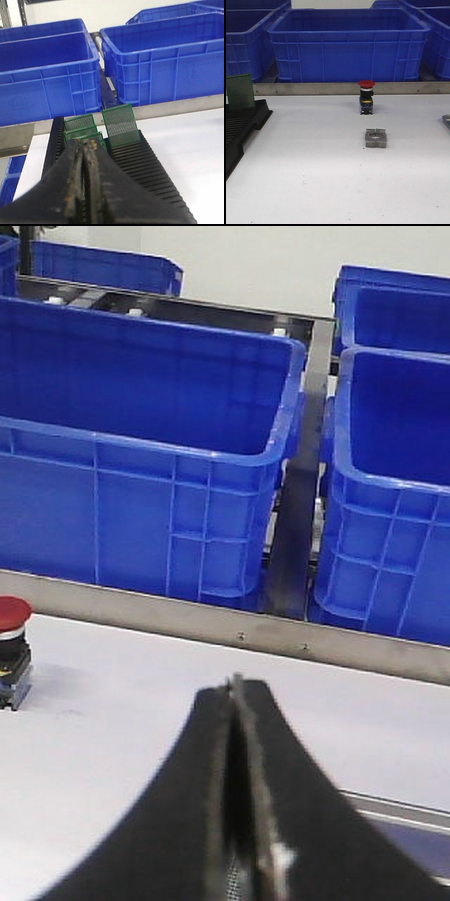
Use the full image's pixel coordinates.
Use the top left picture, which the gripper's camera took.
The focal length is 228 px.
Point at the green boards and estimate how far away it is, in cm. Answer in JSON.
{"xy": [122, 125], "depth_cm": 44.5}
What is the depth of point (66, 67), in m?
0.538
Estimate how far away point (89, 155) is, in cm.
10.3
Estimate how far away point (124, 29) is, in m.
0.807
